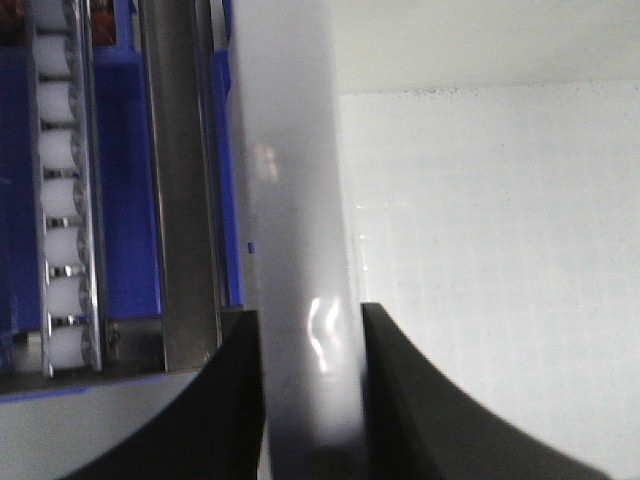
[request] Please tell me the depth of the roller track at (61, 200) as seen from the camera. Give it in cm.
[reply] 35.4 centimeters from the camera.
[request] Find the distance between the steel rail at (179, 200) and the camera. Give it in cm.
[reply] Its depth is about 33.4 centimeters.
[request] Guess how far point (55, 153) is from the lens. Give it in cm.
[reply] 35.8 centimeters, roughly.
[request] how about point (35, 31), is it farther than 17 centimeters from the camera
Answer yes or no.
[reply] Yes
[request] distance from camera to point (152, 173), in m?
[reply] 0.340 meters.
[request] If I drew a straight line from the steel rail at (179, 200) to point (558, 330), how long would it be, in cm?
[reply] Around 25.4 centimeters, point to point.
